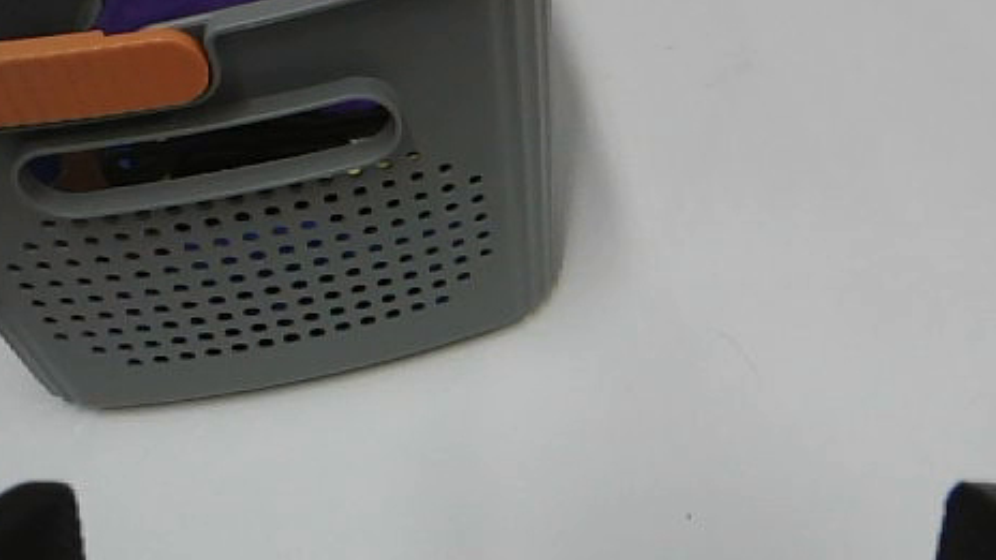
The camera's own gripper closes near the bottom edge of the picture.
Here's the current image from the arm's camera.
In the photo, the orange handle near (16, 78) is found to the left of the gripper.
The side of the gripper that the grey perforated basket near (293, 260) is on is the left.
The depth of the grey perforated basket near (293, 260) is 385 mm.
The approach depth from the fingertips to the orange handle near (16, 78) is about 196 mm.
